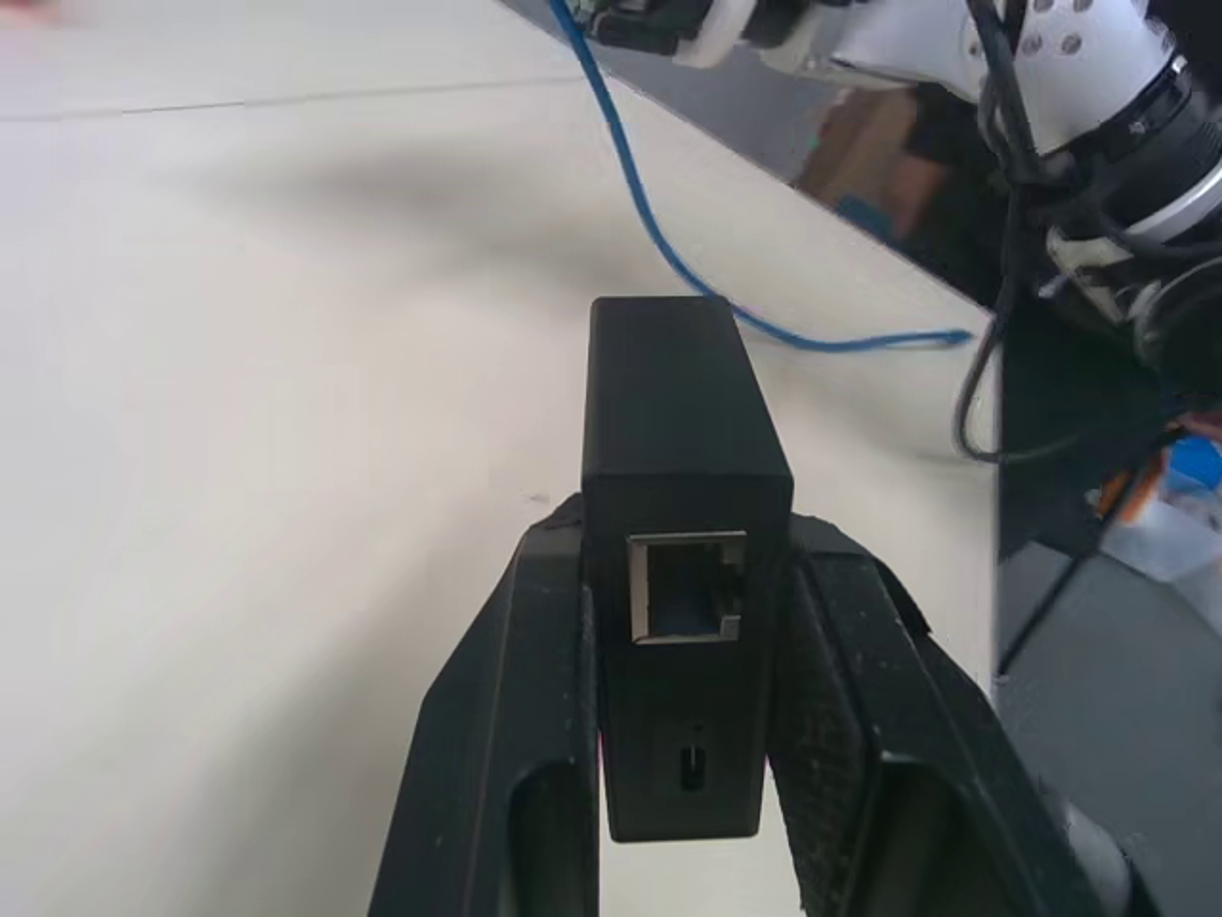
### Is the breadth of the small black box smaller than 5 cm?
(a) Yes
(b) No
(a)

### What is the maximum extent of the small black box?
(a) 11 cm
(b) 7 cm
(b)

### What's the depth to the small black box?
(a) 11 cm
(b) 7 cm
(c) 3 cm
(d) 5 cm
(b)

